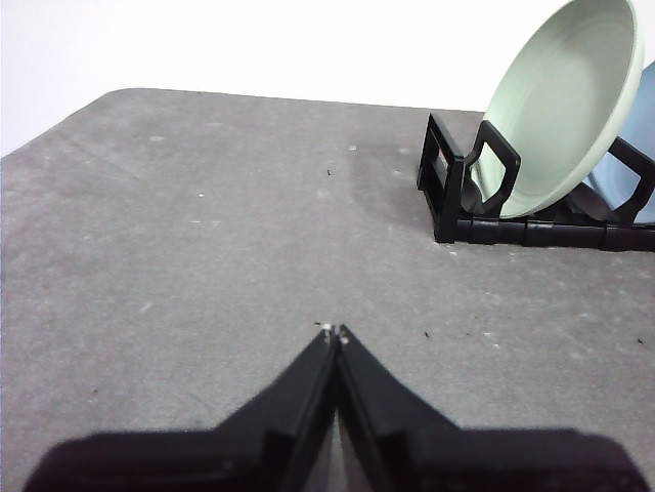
**Question:** Forward distance along the gripper's axis, fingertips to the green plate at <560, 108>? Use a full sentence.
**Answer:** Only counting the approach direction, the green plate at <560, 108> is forward of the fingertip plane by 0.321 metres.

**Question:** Looking at the image, how far left or right of the fingertips is the green plate at <560, 108>? Use a full sentence.
**Answer:** Centering the tool tip on the green plate at <560, 108> calls for a sideways translation of 0.201 metres to the right.

**Question:** Which way in the onboard image, up or down, gets the tool pointing at the green plate at <560, 108>? Use a full sentence.
**Answer:** In the camera picture, the vertical way to aim at the green plate at <560, 108> is up.

